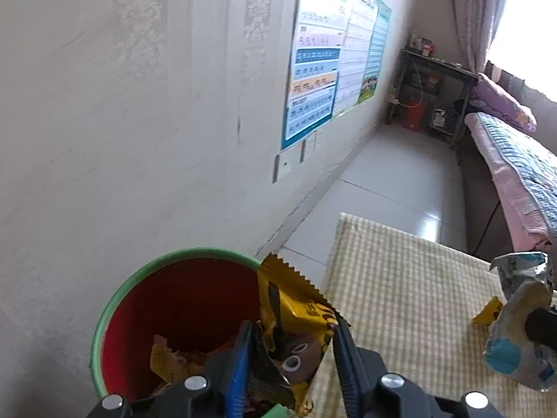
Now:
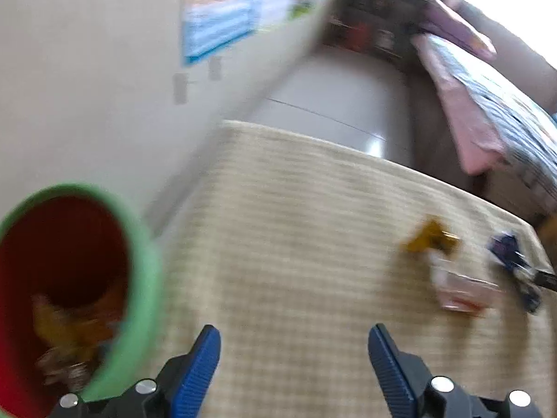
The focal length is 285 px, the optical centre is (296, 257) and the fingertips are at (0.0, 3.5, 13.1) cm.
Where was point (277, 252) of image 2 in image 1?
[388, 322]
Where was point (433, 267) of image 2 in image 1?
[495, 335]
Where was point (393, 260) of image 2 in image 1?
[469, 330]
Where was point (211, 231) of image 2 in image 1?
[341, 303]
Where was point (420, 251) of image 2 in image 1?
[488, 324]
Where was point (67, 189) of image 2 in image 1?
[206, 252]
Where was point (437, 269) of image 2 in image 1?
[497, 337]
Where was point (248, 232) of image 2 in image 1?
[367, 306]
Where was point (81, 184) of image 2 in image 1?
[215, 248]
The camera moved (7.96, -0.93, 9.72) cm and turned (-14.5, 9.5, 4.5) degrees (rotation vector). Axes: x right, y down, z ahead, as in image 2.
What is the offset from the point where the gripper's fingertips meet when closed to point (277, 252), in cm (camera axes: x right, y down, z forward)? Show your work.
In image 1: (388, 322)
Lens distortion: too large to triangulate
Depth by eye ≈ 26.3 cm
Right of the camera = (x - centre x) × depth / focal length = (277 - 296) × 26.3 / 285 = -1.8 cm
Down from the camera = (y - centre y) × depth / focal length = (252 - 257) × 26.3 / 285 = -0.5 cm
Offset = (right, down, depth) - fingertips = (-1.8, -0.5, 26.3) - (0.0, 3.5, 13.1) = (-1.8, -4.0, 13.2) cm
Between the fingers? no
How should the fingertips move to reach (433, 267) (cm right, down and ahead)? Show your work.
In image 1: (495, 335)
Lens distortion: too large to triangulate
Depth by eye ≈ 25.5 cm
Right of the camera ≈ 13.4 cm
Down from the camera ≈ 0.9 cm
Offset = (right, down, depth) - fingertips = (13.4, 0.9, 25.5) - (0.0, 3.5, 13.1) = (13.4, -2.6, 12.4) cm
Between the fingers? no
